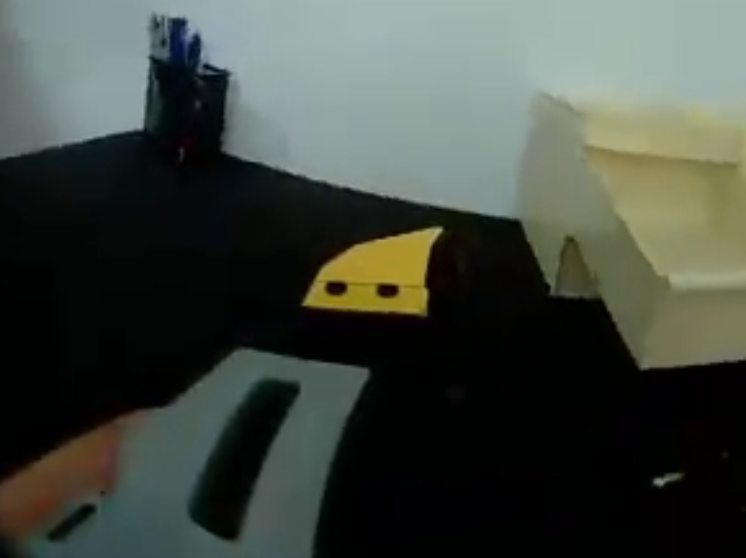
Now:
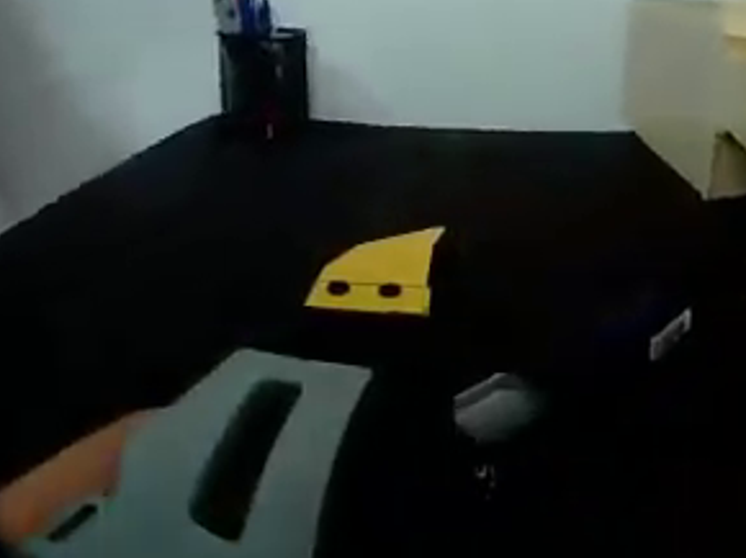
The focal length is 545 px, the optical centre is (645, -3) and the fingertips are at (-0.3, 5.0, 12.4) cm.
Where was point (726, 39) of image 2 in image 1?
[589, 150]
